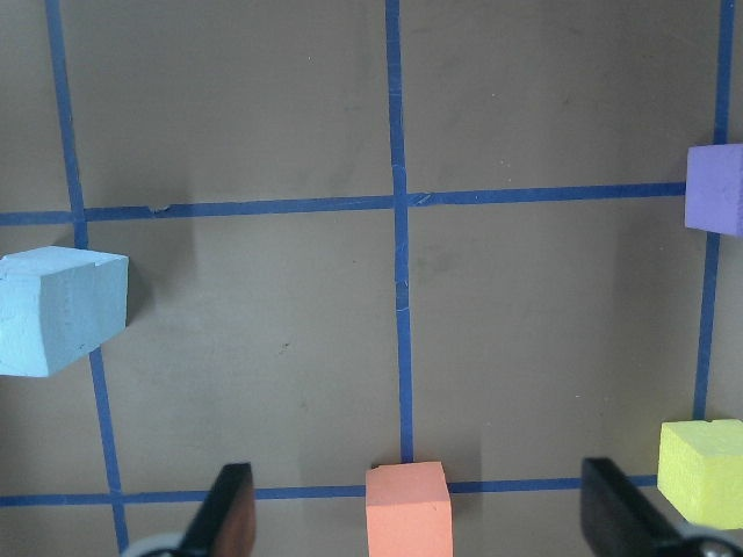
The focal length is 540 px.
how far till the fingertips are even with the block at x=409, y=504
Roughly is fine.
8 in ahead.
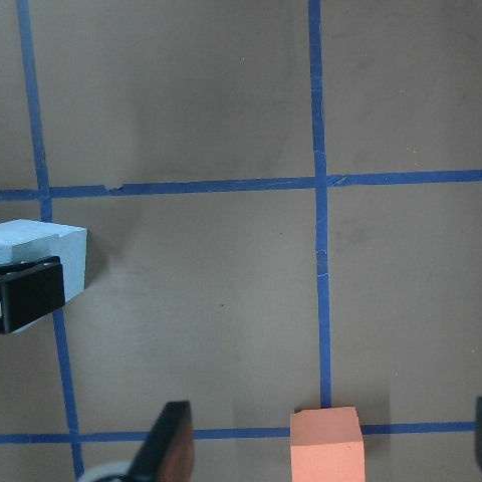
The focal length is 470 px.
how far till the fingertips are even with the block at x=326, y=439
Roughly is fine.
9 in ahead.
